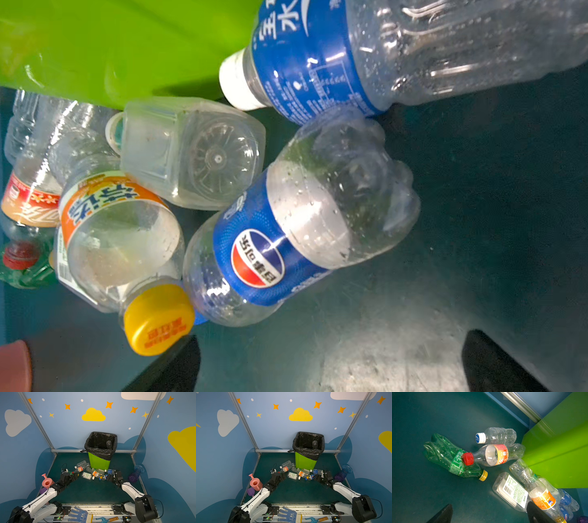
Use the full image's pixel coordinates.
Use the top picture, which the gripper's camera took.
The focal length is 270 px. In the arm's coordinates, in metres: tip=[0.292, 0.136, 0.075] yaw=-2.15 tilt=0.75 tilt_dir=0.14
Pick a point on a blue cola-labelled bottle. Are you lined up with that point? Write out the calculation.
Blue cola-labelled bottle: pixel (297, 228)
Spot straight below the gripper: (381, 298)
Gap right in the picture: about -0.011 m
Gap up in the picture: about 0.039 m
Picture right, in the arm's axes = (cos(yaw), sin(yaw)) = (cos(-2.15), sin(-2.15)) = (-0.547, -0.837)
Picture up, in the arm's axes = (-sin(yaw), cos(yaw)) = (0.837, -0.547)
Move = gap right * picture right + gap up * picture up = -0.011 * (-0.547, -0.837) + 0.039 * (0.837, -0.547) = (0.039, -0.012) m
Target = tip + move = (0.292, 0.136) + (0.039, -0.012) = (0.331, 0.124) m
Length of the move = sqrt(0.039^2 + (-0.012)^2) = 0.041 m
Lined up (within 0.02 m)? 0.041 >= 0.02, so no
